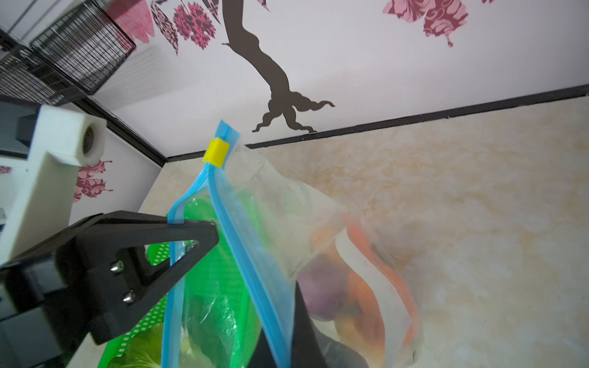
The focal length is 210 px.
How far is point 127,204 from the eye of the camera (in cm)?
73.0

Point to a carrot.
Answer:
[398,285]

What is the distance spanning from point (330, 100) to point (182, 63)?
36.6 centimetres

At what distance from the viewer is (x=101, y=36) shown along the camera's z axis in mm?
452

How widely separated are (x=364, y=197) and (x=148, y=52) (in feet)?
1.91

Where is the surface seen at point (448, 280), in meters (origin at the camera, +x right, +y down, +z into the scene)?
(0.227, 0.138, 0.288)

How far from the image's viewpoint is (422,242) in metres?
0.32

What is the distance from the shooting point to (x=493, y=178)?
0.33 meters

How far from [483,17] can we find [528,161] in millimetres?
228

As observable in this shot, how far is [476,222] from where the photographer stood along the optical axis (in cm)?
30.9

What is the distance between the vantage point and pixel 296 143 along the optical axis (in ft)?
1.83

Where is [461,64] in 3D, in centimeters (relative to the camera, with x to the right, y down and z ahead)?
(33.0, -19.5, 38.7)

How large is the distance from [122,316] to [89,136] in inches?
4.46

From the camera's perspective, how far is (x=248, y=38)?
0.43 m

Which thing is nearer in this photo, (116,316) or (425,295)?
(116,316)

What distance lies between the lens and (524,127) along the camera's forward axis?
0.35 meters

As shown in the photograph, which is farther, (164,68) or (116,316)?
(164,68)

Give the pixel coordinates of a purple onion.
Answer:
(321, 287)
